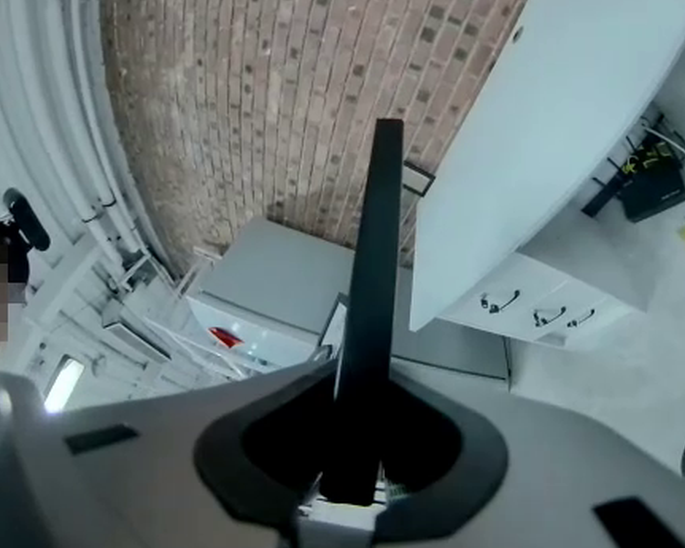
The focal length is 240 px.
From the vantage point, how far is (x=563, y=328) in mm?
649

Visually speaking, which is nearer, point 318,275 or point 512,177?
point 512,177

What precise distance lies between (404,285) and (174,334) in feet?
4.656

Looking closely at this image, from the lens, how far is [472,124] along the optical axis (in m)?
0.600

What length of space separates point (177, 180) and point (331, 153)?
1.050 metres

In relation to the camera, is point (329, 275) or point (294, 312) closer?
point (294, 312)

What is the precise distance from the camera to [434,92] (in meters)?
0.642

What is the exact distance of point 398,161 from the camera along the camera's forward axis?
0.110 metres

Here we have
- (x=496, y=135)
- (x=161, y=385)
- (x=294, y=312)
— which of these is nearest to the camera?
(x=496, y=135)

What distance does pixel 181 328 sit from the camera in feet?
4.402

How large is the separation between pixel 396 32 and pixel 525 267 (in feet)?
2.557

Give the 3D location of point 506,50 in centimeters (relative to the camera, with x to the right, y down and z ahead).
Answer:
(47.1, -64.8, 43.4)

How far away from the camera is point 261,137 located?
3.102ft

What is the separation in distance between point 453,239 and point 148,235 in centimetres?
256.0

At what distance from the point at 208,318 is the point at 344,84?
3.631ft

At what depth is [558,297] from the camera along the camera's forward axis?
0.492 m

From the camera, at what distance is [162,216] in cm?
164.2

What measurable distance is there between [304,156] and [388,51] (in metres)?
0.545

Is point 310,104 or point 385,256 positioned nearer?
point 385,256

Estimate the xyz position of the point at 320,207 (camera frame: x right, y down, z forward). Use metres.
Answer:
(-0.116, -0.339, 1.193)

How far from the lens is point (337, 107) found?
30.30 inches

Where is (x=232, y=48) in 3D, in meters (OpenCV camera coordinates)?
(-0.437, -0.834, 0.647)

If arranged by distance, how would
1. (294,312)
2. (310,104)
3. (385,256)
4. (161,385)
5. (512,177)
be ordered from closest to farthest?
(385,256) → (512,177) → (310,104) → (294,312) → (161,385)
